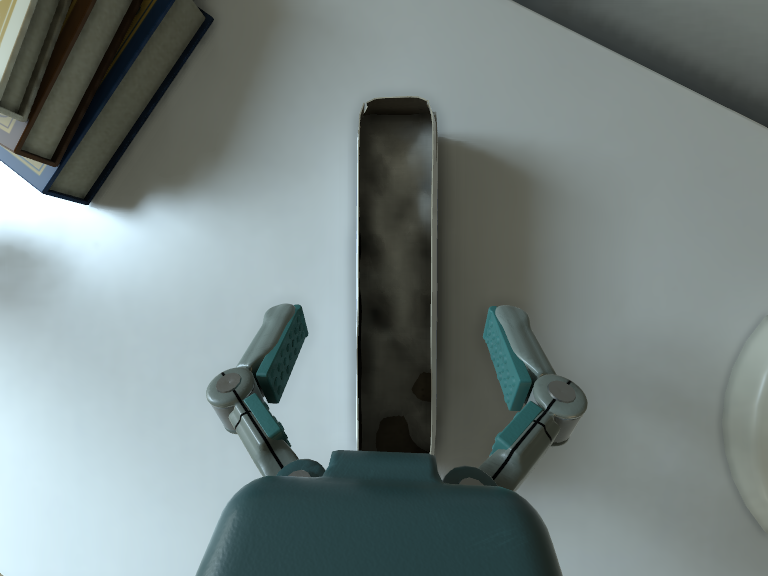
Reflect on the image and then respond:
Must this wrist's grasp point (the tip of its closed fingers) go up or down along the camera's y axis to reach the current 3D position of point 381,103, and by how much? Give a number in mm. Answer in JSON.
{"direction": "up", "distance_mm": 96}

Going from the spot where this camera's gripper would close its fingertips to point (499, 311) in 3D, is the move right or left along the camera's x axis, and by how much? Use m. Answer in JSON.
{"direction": "right", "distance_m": 0.037}

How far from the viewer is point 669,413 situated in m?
0.160

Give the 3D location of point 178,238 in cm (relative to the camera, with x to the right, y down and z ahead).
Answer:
(-12.3, -3.0, 18.1)

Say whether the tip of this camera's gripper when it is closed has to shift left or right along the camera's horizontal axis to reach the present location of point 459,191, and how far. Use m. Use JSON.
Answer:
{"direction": "right", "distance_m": 0.038}

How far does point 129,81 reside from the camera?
16.6 cm

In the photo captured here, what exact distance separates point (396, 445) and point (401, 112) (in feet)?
0.578

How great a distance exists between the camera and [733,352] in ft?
0.517

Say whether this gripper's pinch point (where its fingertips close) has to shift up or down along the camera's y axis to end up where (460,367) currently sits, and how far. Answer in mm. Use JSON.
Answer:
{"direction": "down", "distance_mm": 32}

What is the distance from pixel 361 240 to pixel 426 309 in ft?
0.164

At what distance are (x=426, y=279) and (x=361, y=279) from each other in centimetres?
3.3

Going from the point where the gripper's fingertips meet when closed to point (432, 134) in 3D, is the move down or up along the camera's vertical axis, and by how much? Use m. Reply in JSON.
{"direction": "up", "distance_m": 0.078}

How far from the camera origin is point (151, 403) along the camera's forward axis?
18.2cm

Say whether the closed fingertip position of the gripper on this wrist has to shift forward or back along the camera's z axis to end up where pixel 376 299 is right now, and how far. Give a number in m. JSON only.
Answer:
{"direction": "forward", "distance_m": 0.041}

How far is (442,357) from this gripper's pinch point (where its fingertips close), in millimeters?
63

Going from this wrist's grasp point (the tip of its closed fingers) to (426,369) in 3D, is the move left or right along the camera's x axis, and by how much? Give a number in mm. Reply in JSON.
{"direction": "right", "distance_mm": 20}

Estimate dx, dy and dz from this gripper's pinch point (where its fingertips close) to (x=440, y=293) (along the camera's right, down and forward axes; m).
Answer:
(0.028, -0.009, 0.050)

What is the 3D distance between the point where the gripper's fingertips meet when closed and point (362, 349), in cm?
4.8

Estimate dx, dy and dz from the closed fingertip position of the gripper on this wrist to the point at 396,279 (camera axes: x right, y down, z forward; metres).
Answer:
(0.002, -0.016, 0.034)

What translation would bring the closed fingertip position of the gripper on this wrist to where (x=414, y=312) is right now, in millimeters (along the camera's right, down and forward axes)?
(12, 1, 36)
